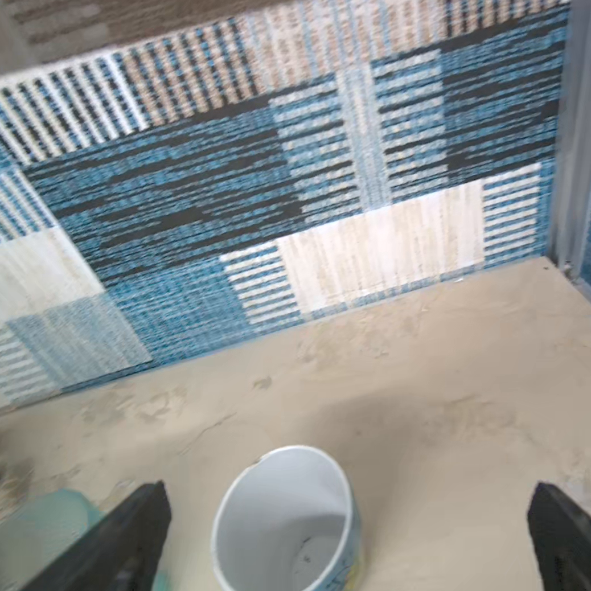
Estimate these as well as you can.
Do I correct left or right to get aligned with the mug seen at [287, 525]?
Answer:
My answer: left.
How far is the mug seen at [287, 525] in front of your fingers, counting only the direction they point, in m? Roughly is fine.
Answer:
0.12 m in the pointing direction.
